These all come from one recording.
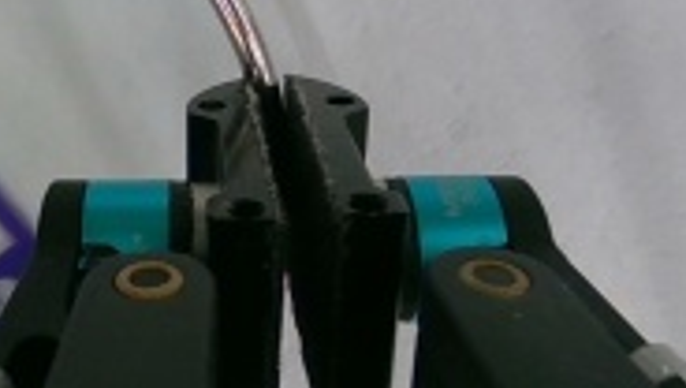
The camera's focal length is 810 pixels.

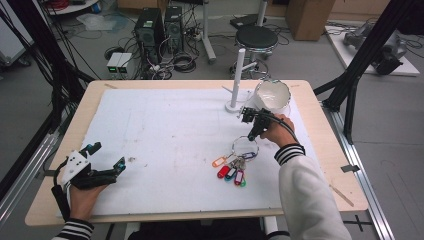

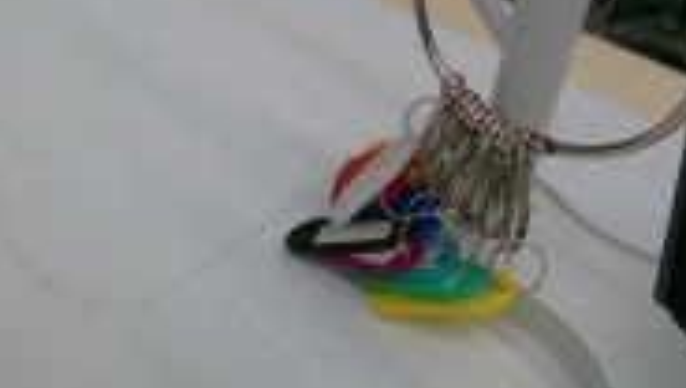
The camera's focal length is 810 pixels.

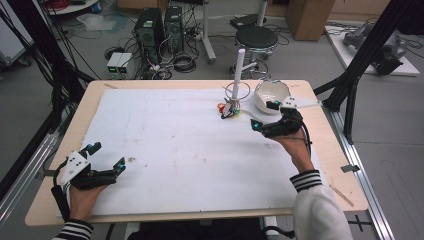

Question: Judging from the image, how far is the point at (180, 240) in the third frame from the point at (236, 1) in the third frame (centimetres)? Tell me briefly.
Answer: Straight line: 17.5 cm.

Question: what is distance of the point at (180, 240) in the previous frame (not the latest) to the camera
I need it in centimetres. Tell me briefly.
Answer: 29.5 cm, roughly.

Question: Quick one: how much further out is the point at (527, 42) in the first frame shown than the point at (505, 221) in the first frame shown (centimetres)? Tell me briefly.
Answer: The point at (527, 42) in the first frame shown is 5.4 cm farther back.

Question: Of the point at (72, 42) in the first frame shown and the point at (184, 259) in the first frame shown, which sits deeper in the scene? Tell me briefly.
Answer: I think the point at (72, 42) in the first frame shown.

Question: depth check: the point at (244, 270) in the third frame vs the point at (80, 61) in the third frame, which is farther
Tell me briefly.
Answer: The point at (80, 61) in the third frame sits farther back.

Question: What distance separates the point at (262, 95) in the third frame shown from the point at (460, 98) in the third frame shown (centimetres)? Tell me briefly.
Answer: About 12.5 cm apart.

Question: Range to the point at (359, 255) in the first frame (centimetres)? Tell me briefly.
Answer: Close to 7.9 cm.

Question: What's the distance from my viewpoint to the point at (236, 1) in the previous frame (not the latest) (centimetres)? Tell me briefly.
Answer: The point at (236, 1) in the previous frame (not the latest) sits about 42.2 cm away.

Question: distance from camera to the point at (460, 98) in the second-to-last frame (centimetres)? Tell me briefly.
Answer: Somewhere near 26.5 cm.

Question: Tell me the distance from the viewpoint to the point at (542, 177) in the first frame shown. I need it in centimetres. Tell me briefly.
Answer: Around 14.6 cm.

